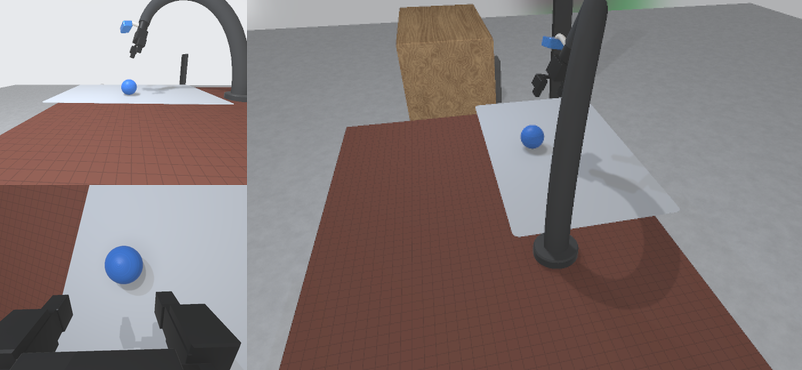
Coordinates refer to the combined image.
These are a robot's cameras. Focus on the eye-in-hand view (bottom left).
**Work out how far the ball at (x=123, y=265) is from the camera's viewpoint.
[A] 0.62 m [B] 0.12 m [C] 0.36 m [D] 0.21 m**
D

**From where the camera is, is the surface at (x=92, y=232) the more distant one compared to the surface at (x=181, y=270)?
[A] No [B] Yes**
B

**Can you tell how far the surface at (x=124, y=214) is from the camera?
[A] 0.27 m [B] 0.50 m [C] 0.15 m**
A

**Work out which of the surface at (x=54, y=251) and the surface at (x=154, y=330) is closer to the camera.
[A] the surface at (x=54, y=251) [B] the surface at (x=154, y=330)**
B

